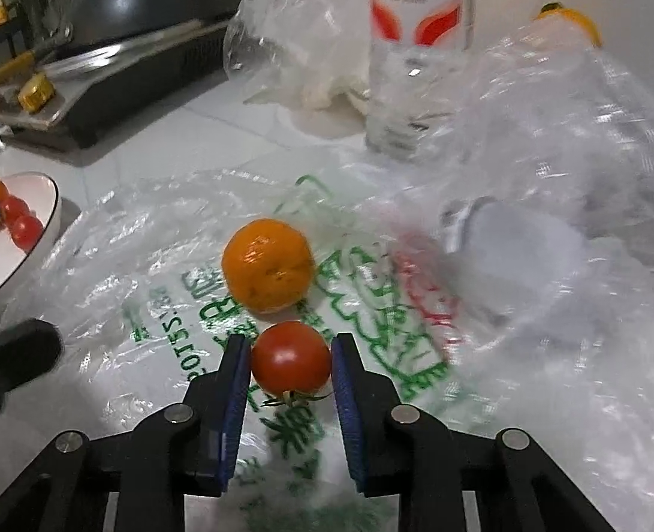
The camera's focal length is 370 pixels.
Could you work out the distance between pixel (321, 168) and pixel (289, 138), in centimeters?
approx 13.9 cm
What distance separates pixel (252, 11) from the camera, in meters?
Its depth is about 0.255 m.
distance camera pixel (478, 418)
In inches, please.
Somewhere near 5.5 in.
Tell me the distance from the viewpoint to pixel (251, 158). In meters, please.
It's roughly 0.294 m from the lens.
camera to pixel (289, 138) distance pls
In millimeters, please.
Depth: 317 mm.
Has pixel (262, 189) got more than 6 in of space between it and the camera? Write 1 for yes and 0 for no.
1
